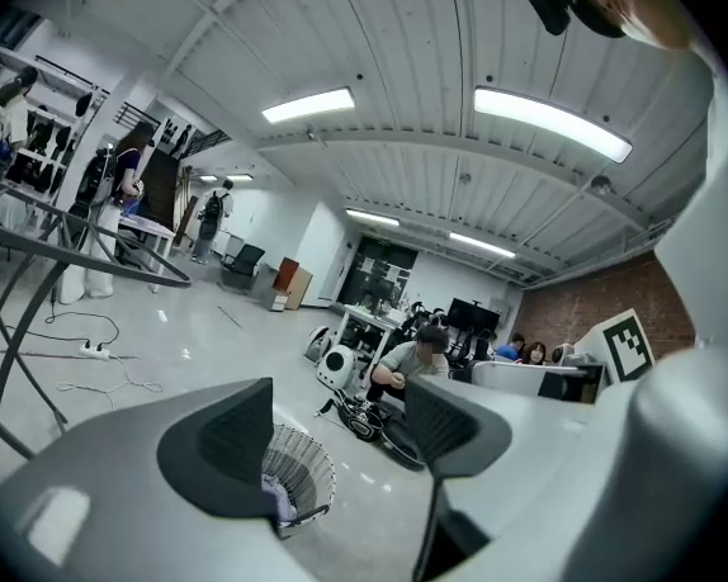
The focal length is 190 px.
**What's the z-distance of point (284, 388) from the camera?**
about 1.39 m

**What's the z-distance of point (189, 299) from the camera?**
about 1.92 m

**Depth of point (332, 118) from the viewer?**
about 1.91 m

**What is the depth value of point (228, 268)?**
about 3.11 m

